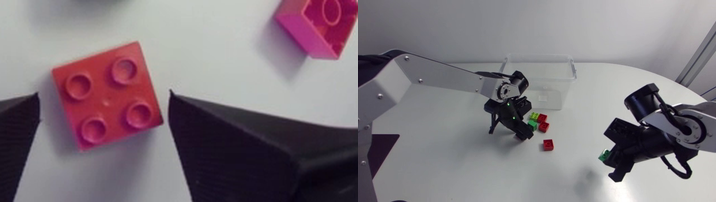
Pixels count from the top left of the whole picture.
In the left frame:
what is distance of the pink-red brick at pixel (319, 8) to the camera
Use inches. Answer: 5.0 inches
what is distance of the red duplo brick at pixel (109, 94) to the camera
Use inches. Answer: 4.1 inches
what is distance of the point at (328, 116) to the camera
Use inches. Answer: 6.4 inches
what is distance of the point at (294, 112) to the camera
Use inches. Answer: 6.1 inches
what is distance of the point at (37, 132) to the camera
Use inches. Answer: 4.6 inches
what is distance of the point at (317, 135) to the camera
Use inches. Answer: 2.4 inches
